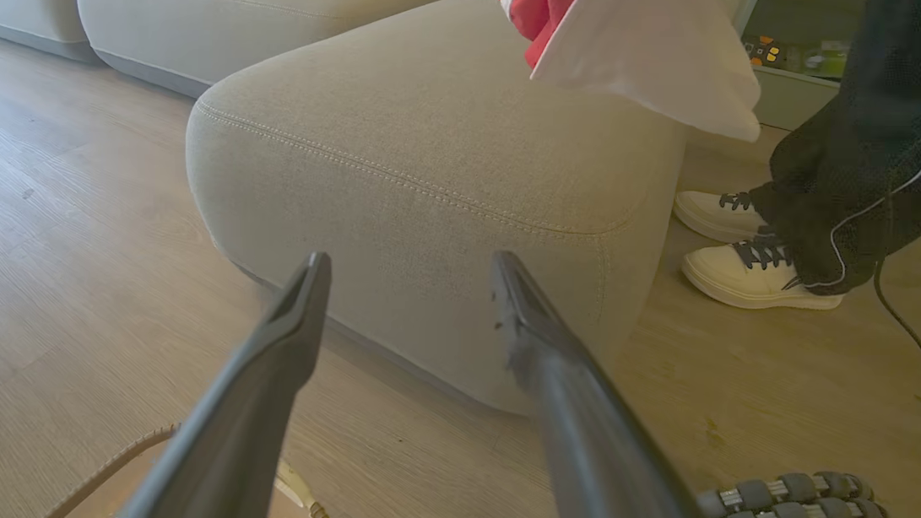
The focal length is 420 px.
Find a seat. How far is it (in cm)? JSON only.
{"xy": [409, 135], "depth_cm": 40.1}
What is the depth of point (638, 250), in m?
0.35
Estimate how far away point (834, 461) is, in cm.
51.0
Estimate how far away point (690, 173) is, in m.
1.07
